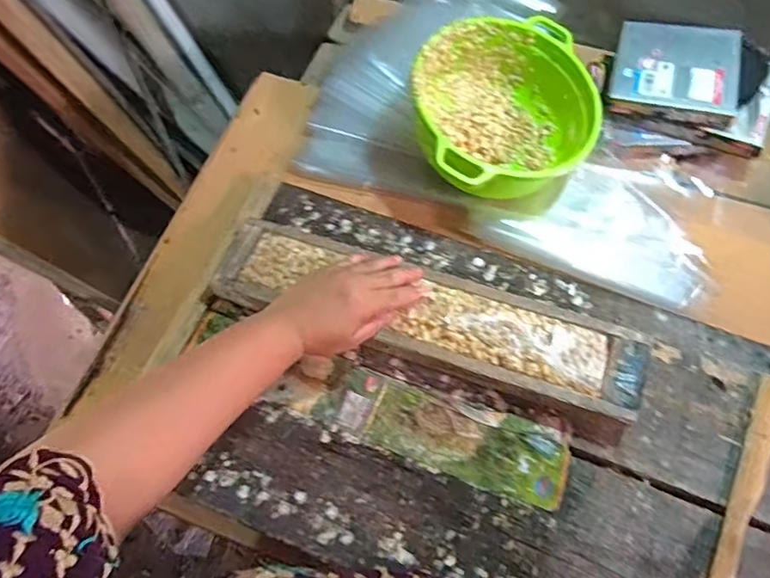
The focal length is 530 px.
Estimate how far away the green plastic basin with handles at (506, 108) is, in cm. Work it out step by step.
Endpoints: (414, 108), (602, 108)
Actual span ~ 21.7 cm
Apparent span = 602 - 414 = 188 px
Depth = focal length * actual span / apparent span = 530 * 21.7 / 188 = 61.2 cm
